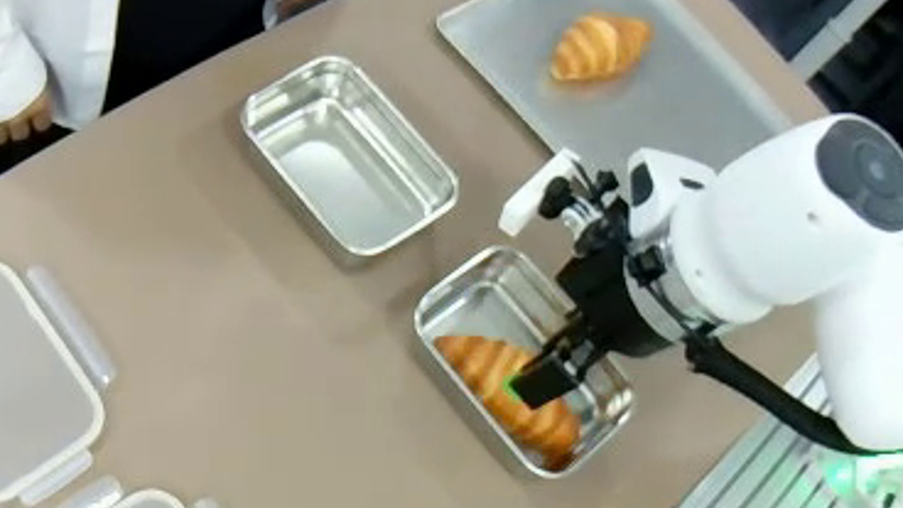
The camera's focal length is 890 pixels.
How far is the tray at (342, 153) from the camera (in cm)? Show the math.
Physical size ~ 18.3 cm
Edge pixels: (281, 78), (408, 234)
Apparent size = sqrt((408 - 281)**2 + (234 - 78)**2) = 201 px
Distance = focal length * physical size / apparent size = 890 * 18.3 / 201 = 81.0 cm
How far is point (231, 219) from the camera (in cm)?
76.9
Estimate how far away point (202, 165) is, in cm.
77.9
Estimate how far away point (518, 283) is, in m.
0.774
